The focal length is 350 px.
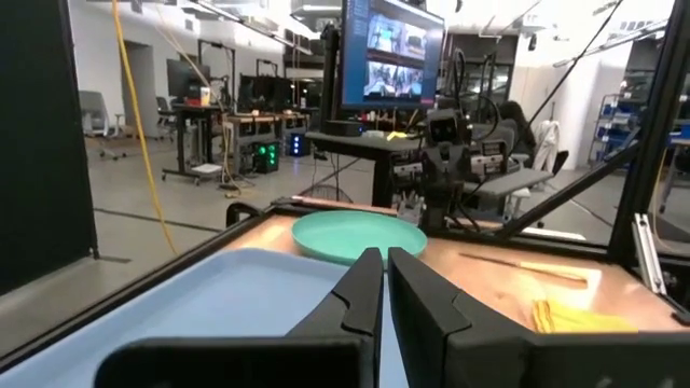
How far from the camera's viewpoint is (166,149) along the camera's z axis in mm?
5405

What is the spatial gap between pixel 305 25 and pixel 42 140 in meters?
4.169

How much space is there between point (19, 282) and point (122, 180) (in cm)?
274.2

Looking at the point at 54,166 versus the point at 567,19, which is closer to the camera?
the point at 54,166

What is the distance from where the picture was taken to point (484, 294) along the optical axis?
22.10 inches

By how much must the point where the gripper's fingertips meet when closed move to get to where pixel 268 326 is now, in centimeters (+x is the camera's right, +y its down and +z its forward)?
(-10.7, 13.8, 31.9)

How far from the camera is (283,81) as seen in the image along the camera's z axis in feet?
16.694

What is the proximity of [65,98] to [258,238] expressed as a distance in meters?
2.168

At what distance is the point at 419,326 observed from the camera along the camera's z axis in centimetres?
7.4

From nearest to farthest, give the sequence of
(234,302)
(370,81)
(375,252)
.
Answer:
(375,252), (234,302), (370,81)

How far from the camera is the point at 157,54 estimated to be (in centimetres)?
516.9

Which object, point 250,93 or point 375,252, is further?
point 250,93

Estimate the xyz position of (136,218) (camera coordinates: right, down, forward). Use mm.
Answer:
(-1934, 181, 3170)

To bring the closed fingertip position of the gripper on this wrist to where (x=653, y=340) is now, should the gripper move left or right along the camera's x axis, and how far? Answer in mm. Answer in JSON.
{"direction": "right", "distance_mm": 21}

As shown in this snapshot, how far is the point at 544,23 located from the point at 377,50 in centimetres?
534.6

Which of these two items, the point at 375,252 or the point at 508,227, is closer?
the point at 375,252

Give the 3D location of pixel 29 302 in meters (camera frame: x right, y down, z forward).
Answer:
(-1.703, 0.556, 1.850)

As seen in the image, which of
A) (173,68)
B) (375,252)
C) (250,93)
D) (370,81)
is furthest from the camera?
(250,93)

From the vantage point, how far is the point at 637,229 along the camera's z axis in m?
0.695

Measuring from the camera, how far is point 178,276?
1.578 ft

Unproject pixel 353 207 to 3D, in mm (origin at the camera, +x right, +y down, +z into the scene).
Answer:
(14, 24, 931)

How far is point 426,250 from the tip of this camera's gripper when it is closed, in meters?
0.647

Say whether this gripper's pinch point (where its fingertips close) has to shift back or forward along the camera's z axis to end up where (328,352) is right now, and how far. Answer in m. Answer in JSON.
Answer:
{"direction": "back", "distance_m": 0.074}

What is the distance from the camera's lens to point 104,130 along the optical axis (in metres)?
4.904

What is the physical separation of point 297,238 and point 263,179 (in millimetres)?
3980

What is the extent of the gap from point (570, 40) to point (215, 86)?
5278 mm

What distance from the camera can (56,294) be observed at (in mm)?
1932
